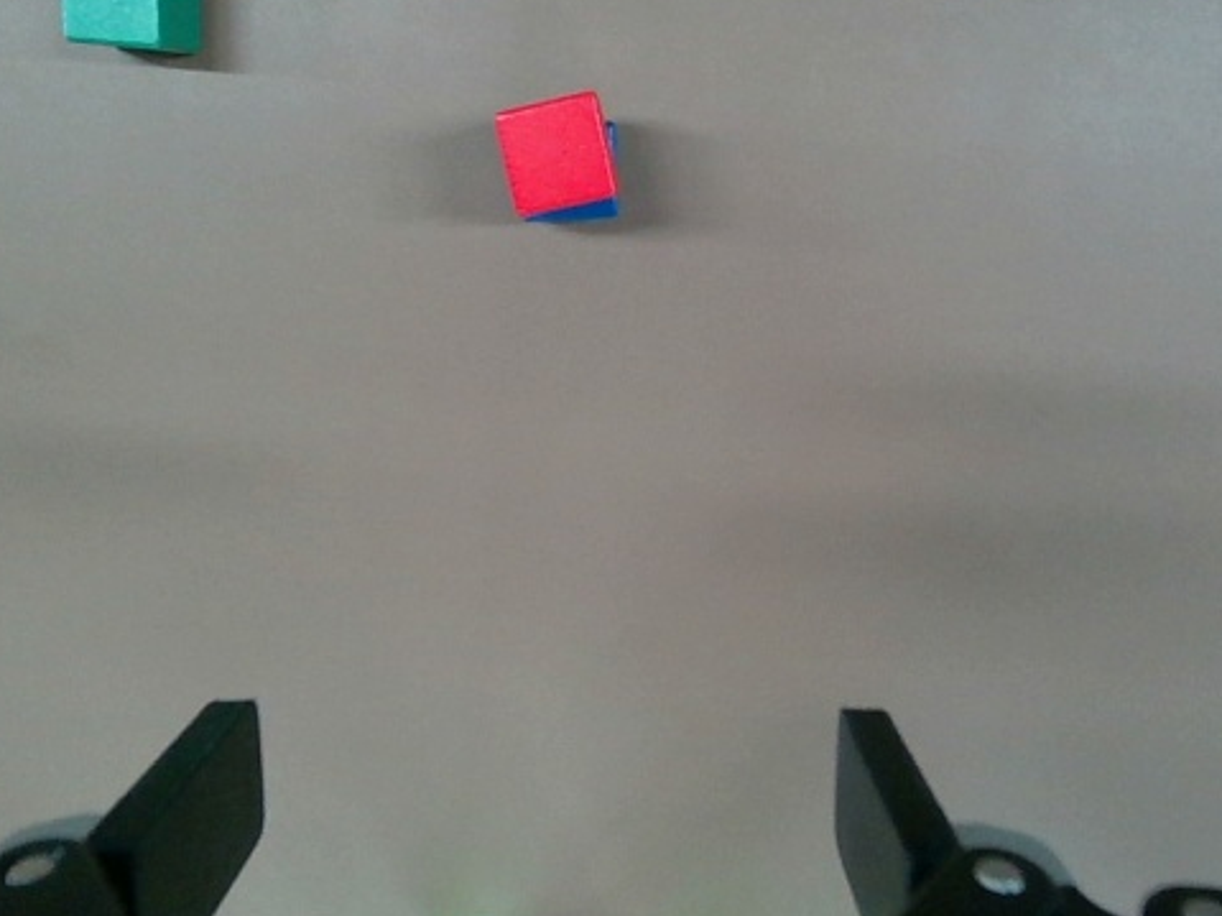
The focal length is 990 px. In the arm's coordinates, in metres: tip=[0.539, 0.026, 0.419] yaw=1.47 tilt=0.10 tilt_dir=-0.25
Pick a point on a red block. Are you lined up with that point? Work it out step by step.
Red block: pixel (557, 146)
Where the gripper would land: (608, 319)
Offset right in the picture ≈ -0.020 m
Offset up in the picture ≈ 0.097 m
Picture right, in the arm's axes = (cos(yaw), sin(yaw)) = (cos(1.47), sin(1.47)) = (0.101, 0.995)
Picture up, in the arm's axes = (-sin(yaw), cos(yaw)) = (-0.995, 0.101)
Move = offset right × picture right + offset up × picture up = -0.020 × (0.101, 0.995) + 0.097 × (-0.995, 0.101) = (-0.099, -0.010) m
New position = tip + move = (0.539, 0.026) + (-0.099, -0.010) = (0.440, 0.016) m
Length of the move = √((-0.099)² + (-0.010)²) = 0.100 m
Lined up (within 0.02 m)? 0.100 ≥ 0.02, so no
